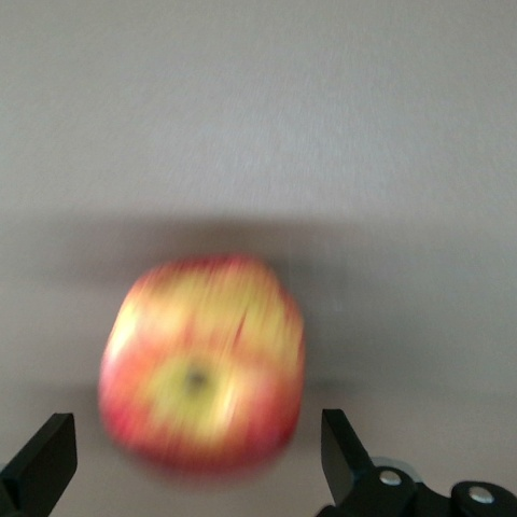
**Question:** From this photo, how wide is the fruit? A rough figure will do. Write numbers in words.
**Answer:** six centimetres

